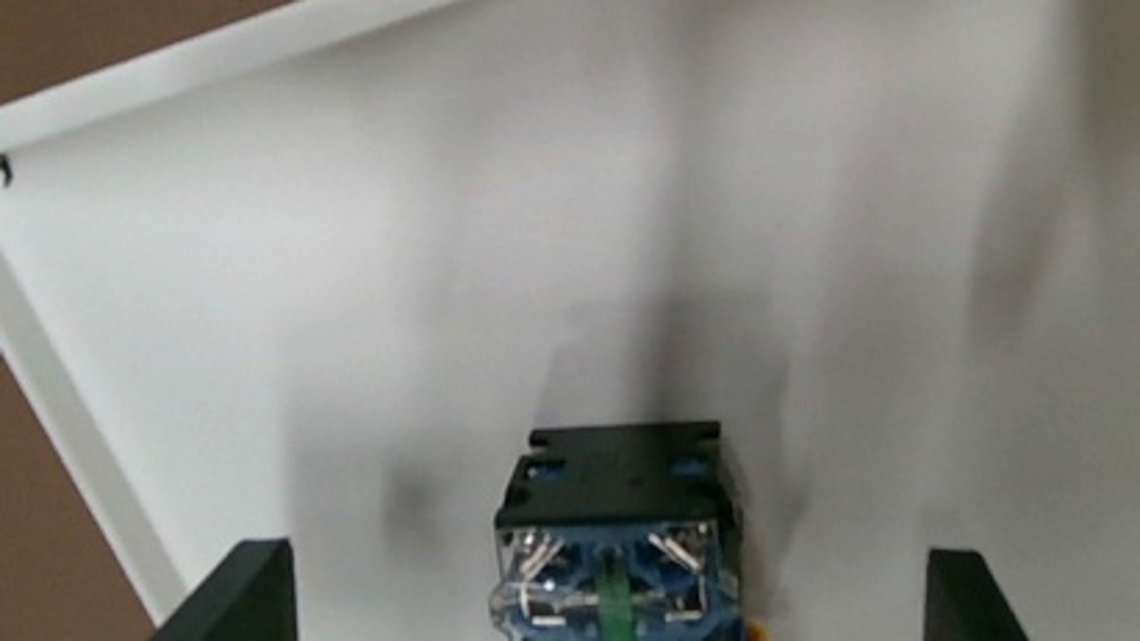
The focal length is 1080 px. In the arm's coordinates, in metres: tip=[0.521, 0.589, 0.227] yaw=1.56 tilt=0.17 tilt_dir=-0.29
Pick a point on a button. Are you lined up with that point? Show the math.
Button: at (619, 622)
Where the gripper would land: (618, 569)
Gap right in the image ≈ 0.000 m
Gap up in the image ≈ -0.006 m
Image right, in the arm's axes = (cos(yaw), sin(yaw)) = (cos(1.56), sin(1.56)) = (0.011, 1.000)
Image up, in the arm's axes = (-sin(yaw), cos(yaw)) = (-1.000, 0.011)
Move = gap right * image right + gap up * image up = 0.000 * (0.011, 1.000) + (-0.006) * (-1.000, 0.011) = (0.006, 0.000) m
Target = tip + move = (0.521, 0.589) + (0.006, 0.000) = (0.527, 0.589) m
Distance to move = sqrt(0.006^2 + 0.000^2) = 0.006 m
Lined up (within 0.02 m)? 0.006 < 0.02, so yes
